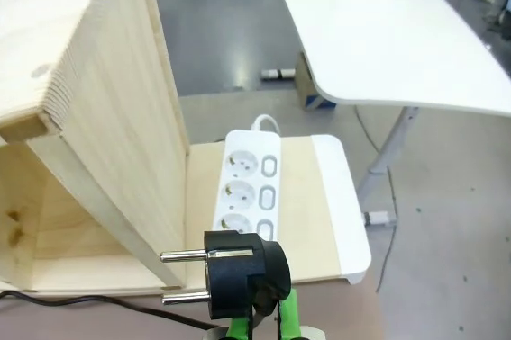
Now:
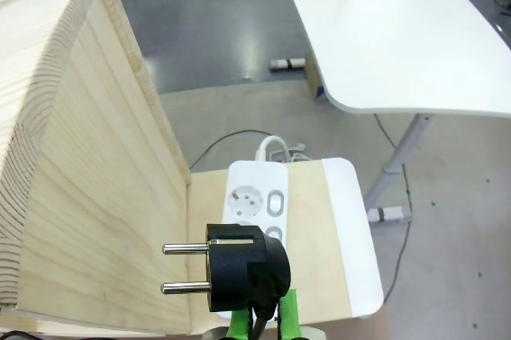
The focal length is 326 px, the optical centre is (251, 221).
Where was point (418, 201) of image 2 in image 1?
[404, 207]
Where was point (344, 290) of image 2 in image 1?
[334, 250]
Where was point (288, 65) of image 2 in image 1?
[279, 75]
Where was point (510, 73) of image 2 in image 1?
[491, 75]
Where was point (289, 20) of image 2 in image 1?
[281, 32]
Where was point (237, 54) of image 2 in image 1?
[230, 63]
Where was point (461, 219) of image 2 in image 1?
[446, 224]
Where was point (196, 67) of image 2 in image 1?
[190, 75]
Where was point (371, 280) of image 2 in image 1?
[359, 241]
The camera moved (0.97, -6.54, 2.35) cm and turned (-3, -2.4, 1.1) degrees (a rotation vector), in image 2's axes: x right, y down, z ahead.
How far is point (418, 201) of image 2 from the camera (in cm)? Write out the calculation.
Match in image 1: (404, 207)
Lens distortion: too large to triangulate
Depth by eye ~ 138.9 cm
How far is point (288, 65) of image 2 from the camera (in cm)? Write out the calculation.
Match in image 1: (279, 75)
Lens distortion: too large to triangulate
Depth by eye ~ 167.9 cm
